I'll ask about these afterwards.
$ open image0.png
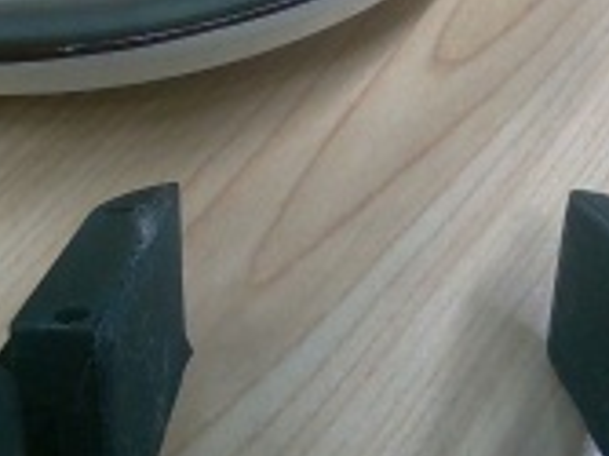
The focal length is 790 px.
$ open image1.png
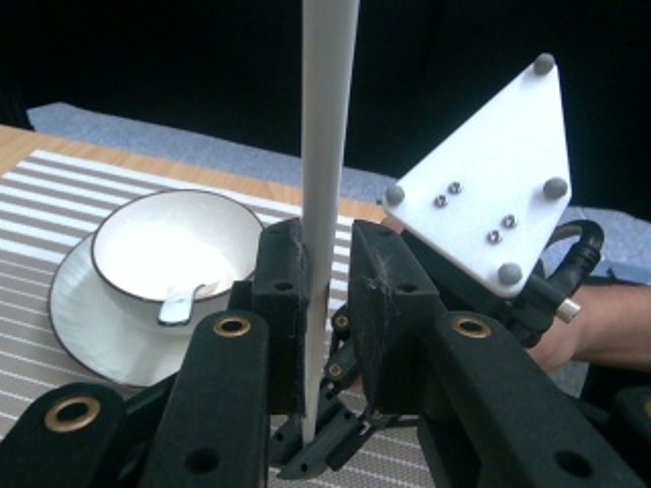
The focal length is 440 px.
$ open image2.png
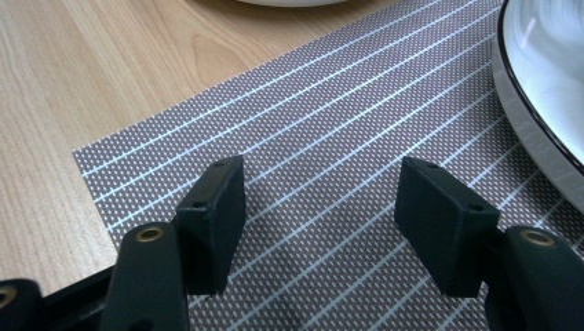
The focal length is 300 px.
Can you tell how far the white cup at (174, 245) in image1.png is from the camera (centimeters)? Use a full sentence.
Measured from the camera, the white cup at (174, 245) in image1.png is 33.0 centimeters away.
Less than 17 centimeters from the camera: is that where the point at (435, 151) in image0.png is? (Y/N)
Y.
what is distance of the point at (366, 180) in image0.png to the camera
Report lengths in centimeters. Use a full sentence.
As far as I can tell, the point at (366, 180) in image0.png is 12.1 centimeters from the camera.
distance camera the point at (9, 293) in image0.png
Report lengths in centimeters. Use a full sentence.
Seen from the camera, the point at (9, 293) in image0.png lies at a depth of 11.1 centimeters.
